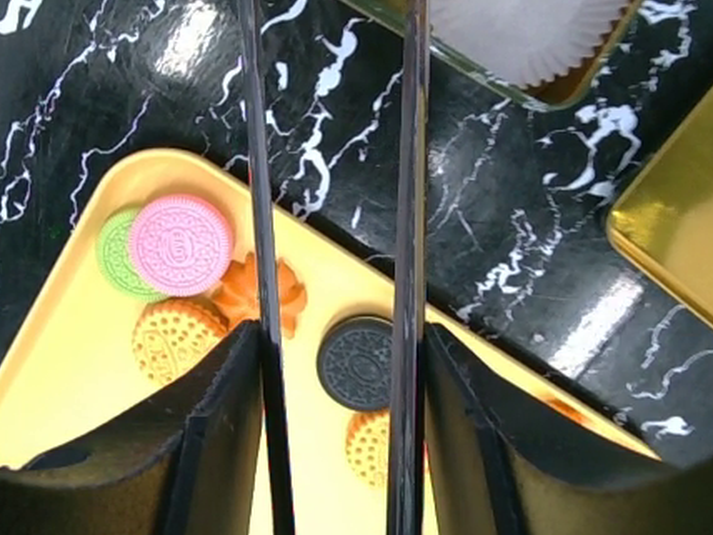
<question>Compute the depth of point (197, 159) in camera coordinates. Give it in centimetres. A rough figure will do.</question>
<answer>27</answer>
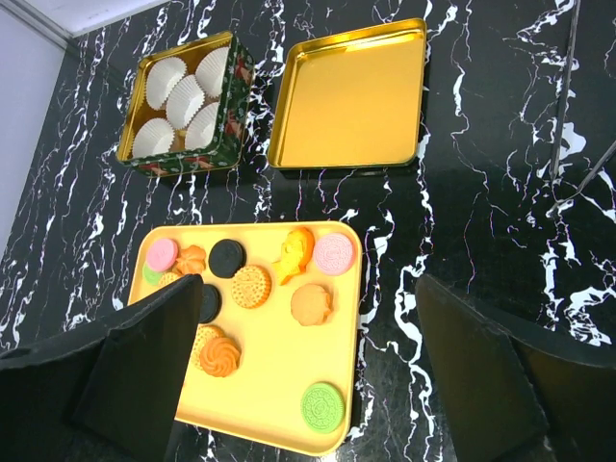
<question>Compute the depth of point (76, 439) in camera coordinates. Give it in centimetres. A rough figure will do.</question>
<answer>7</answer>
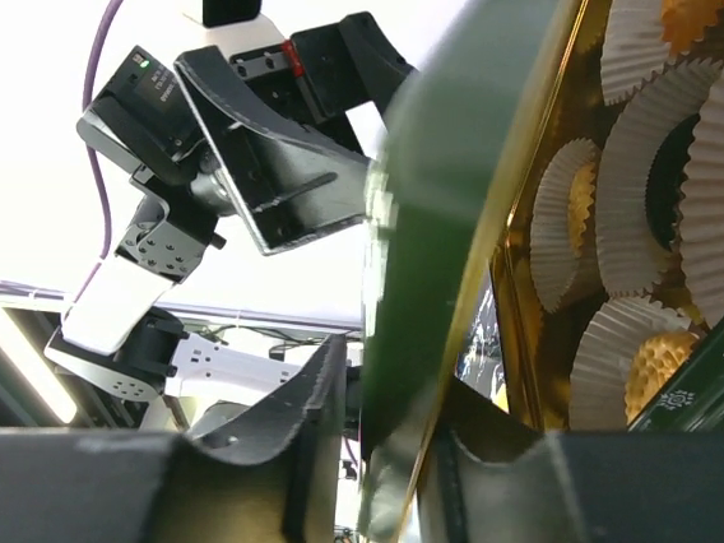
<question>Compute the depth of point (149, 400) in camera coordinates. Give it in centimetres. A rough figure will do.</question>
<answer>56</answer>
